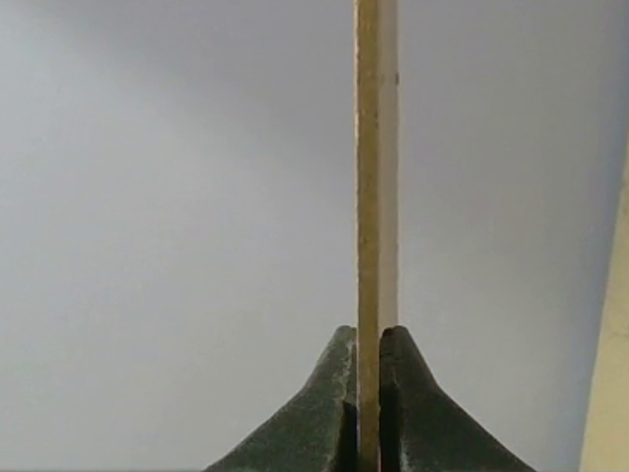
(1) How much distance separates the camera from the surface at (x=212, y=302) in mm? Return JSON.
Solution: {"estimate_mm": 778}
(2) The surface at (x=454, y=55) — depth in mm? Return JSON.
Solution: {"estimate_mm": 801}
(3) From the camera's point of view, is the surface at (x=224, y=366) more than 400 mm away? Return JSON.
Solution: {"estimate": true}
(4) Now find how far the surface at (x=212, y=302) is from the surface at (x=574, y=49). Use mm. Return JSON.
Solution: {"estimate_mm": 477}
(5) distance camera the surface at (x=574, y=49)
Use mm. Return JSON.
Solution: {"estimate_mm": 808}
